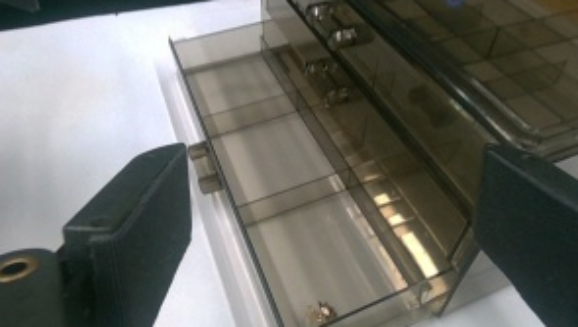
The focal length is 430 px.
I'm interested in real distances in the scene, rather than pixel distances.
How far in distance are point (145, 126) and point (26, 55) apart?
0.453 ft

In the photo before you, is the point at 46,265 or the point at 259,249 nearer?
the point at 46,265

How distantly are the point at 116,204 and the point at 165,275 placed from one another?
0.022 meters

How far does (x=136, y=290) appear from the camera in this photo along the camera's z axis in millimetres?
74

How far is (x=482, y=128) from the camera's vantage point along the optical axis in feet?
0.443

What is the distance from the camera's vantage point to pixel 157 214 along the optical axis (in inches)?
3.19

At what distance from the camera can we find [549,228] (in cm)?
7.7

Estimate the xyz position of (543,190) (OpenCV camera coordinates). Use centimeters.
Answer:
(4.7, 0.5, 7.8)

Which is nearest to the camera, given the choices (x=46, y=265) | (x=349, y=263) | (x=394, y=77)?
(x=46, y=265)

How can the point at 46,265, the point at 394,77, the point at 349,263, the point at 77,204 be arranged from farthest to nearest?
the point at 77,204, the point at 349,263, the point at 394,77, the point at 46,265

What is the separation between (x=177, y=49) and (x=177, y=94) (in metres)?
0.032

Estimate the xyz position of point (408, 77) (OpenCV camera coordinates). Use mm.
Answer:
(47, -34, 165)

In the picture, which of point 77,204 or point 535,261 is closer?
point 535,261

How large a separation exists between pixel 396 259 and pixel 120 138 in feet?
0.608

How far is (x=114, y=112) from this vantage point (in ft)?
0.953

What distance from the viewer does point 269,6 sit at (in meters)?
0.290

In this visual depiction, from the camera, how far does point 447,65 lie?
0.498 feet

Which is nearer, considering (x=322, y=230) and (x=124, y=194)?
(x=124, y=194)

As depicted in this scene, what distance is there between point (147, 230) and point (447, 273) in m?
0.136

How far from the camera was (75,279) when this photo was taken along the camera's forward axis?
0.217 feet

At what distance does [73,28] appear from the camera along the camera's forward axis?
36.0 centimetres

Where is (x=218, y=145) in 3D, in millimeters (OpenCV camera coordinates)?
(-44, -11, 268)

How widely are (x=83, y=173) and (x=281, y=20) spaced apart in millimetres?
156
